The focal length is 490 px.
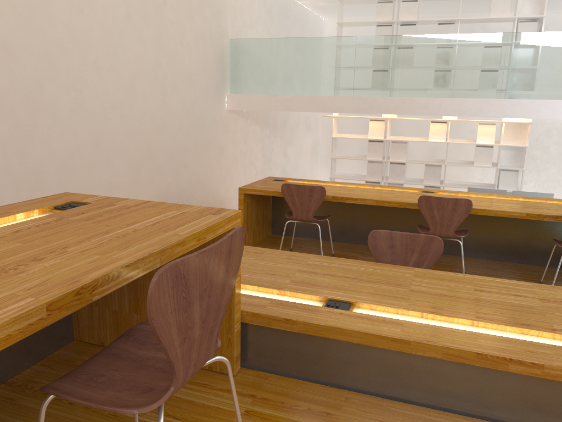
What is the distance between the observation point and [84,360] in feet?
6.08

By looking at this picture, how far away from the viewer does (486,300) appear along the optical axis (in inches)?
75.8

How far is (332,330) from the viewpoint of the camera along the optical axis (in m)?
1.67

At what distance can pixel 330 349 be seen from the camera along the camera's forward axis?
66.9 inches

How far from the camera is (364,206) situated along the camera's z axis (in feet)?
15.5

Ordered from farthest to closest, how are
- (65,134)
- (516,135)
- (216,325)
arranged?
(516,135) → (65,134) → (216,325)

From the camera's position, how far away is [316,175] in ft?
39.7

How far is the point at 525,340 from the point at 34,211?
1670 millimetres

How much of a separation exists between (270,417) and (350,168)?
35.4 ft

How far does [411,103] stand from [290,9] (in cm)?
417

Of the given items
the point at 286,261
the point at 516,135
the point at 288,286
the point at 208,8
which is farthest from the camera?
the point at 516,135

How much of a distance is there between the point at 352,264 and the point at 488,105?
4447 millimetres

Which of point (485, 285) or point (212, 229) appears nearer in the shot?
point (212, 229)

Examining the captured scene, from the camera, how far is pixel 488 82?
19.5 ft

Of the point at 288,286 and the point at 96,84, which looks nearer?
the point at 288,286

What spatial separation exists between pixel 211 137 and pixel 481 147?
3948 mm

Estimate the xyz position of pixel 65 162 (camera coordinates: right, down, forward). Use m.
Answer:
(-1.89, -0.42, 4.25)

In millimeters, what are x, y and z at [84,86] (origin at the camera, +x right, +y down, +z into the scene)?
(-1769, -1121, 4389)

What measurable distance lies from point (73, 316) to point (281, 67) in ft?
17.9

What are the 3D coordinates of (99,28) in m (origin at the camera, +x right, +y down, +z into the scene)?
(-1.68, -1.68, 4.49)

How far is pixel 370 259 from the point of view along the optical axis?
4.36 metres

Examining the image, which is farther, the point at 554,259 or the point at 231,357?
the point at 554,259

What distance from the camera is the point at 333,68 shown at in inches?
258
